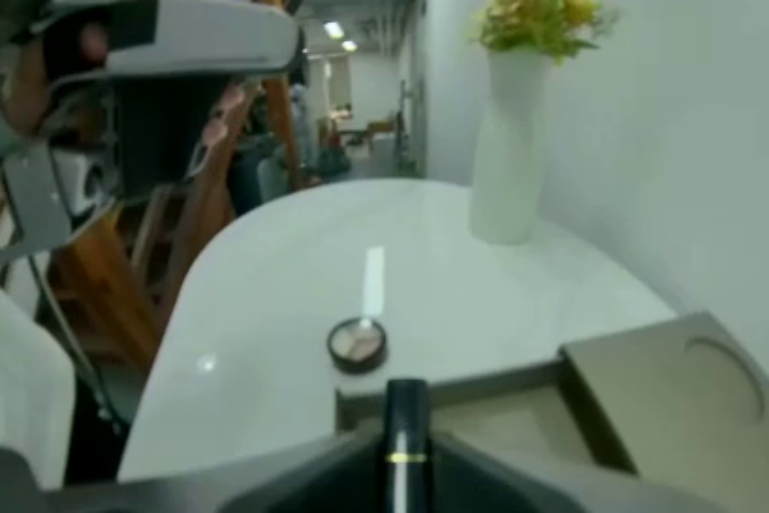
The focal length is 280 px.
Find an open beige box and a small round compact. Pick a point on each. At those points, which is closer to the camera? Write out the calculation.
Open beige box: at (536, 421), depth: about 17.4 cm
Small round compact: at (356, 342), depth: about 21.9 cm
Depths: 17.4 < 21.9
Closer: open beige box
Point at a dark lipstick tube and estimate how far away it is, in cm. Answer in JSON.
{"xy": [403, 421], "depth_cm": 11.3}
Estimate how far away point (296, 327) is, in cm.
25.4
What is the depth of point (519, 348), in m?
0.231
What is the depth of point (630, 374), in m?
0.150
